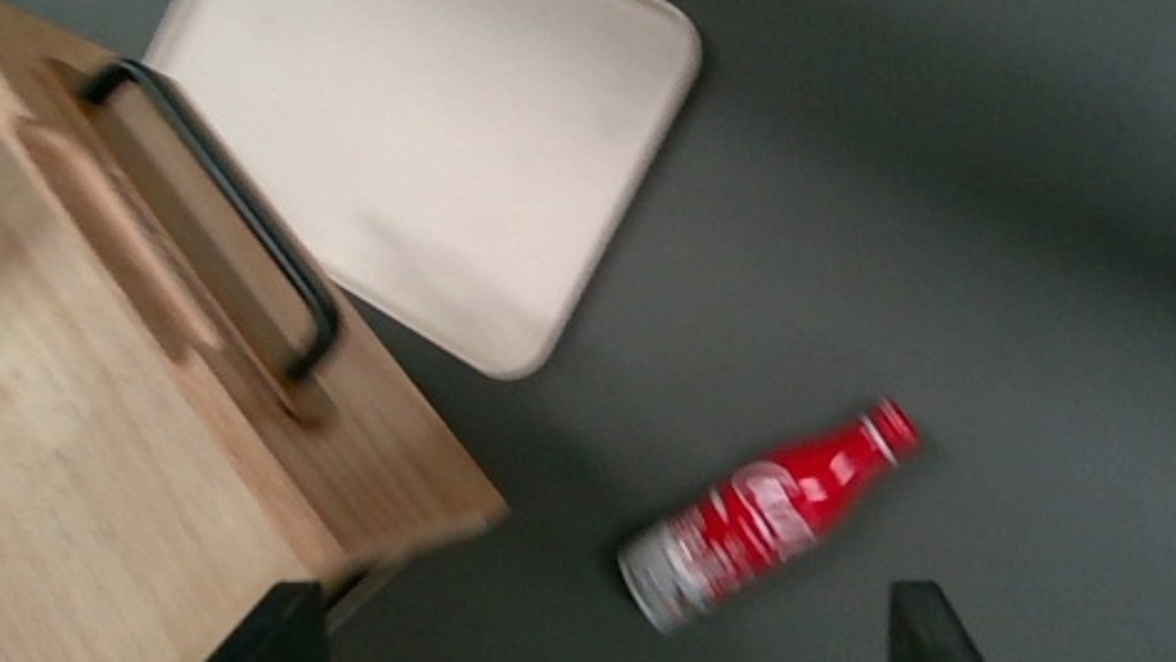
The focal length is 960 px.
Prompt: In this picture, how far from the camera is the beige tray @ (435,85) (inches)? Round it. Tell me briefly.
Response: The beige tray @ (435,85) sits 26 in from the camera.

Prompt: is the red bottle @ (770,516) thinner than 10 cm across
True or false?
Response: true

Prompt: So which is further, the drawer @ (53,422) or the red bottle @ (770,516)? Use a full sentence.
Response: Between the drawer @ (53,422) and the red bottle @ (770,516), the one lying at greater depth is the red bottle.

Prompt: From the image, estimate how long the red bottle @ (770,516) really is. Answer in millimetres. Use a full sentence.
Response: The actual length of the red bottle @ (770,516) is close to 190 mm.

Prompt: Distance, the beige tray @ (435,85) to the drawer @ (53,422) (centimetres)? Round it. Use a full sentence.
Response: Going straight from the beige tray @ (435,85) to the drawer @ (53,422) covers 33 cm.

